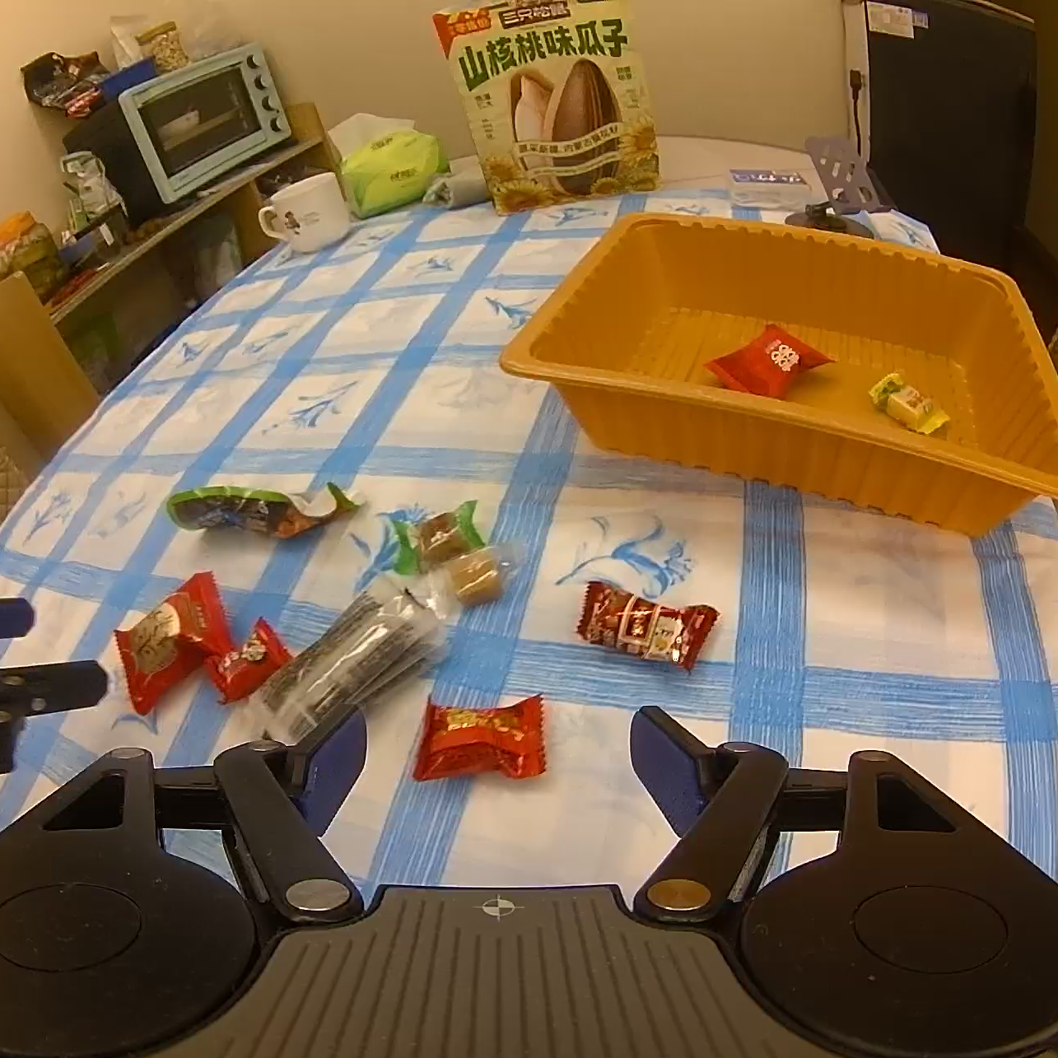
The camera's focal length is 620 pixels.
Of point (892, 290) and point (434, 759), point (892, 290) is higher.
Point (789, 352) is 1 inch above the table.
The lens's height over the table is 8 inches.
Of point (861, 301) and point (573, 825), point (573, 825) is lower.
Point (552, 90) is 5 inches above the table.
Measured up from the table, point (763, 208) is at 0 inches.
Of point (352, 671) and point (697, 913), point (697, 913) is higher.
